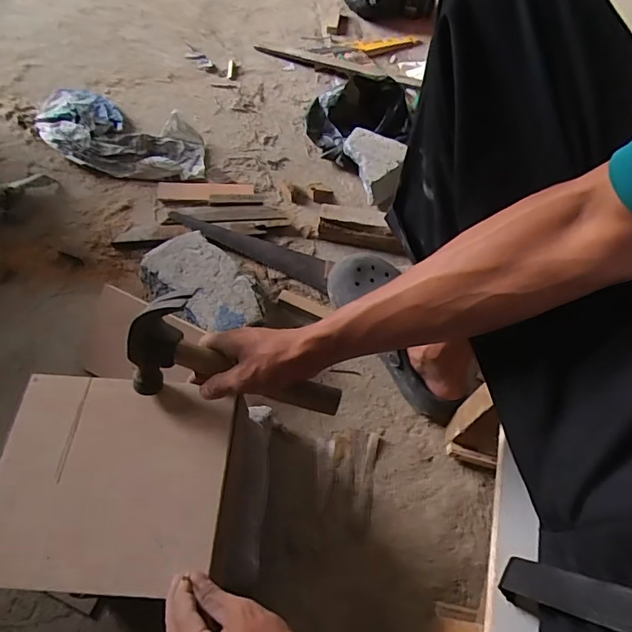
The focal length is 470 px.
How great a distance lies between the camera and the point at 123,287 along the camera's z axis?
0.758m

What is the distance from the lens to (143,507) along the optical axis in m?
0.450

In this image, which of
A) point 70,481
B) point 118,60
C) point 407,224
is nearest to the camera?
point 70,481

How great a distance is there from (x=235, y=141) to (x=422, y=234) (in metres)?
0.553

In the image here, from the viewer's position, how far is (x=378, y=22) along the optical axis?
1189mm

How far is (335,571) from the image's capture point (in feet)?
1.907

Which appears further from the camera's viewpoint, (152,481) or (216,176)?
(216,176)

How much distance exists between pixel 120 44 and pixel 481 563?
1.238m

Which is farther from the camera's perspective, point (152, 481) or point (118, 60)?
point (118, 60)

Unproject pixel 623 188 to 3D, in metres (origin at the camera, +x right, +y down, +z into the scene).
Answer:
(0.188, -0.078, 0.286)

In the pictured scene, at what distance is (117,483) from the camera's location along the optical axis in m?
0.461

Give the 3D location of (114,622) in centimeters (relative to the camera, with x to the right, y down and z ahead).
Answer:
(-23.4, 35.5, 54.1)

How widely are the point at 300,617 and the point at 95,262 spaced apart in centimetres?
61.6

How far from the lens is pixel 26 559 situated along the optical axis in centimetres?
41.7

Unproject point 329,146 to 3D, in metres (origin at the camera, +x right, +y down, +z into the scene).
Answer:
(0.026, -0.332, 0.915)

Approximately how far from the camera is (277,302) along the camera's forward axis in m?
0.757

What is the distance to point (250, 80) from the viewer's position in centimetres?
104.7

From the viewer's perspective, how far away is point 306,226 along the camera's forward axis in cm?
84.2

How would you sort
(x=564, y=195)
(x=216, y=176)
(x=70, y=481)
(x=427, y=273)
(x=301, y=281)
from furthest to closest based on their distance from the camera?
(x=216, y=176)
(x=301, y=281)
(x=70, y=481)
(x=427, y=273)
(x=564, y=195)

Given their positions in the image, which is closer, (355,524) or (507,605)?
(507,605)

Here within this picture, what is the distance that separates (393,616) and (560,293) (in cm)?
44.5

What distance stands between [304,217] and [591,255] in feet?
1.979

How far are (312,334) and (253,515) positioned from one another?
267mm
